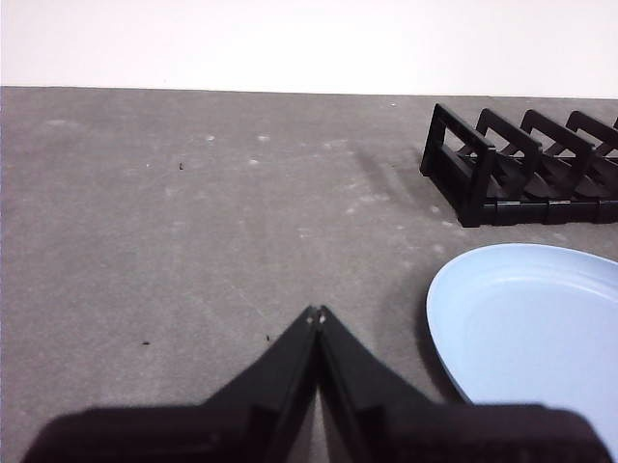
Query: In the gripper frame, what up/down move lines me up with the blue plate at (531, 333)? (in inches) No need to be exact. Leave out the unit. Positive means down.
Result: 4
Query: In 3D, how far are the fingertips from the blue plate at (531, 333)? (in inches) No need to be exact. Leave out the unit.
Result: 8
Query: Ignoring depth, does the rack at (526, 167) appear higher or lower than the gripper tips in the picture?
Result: Higher
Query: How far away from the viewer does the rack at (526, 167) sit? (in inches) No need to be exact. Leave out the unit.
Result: 16
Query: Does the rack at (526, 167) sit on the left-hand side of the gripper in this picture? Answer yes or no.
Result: No
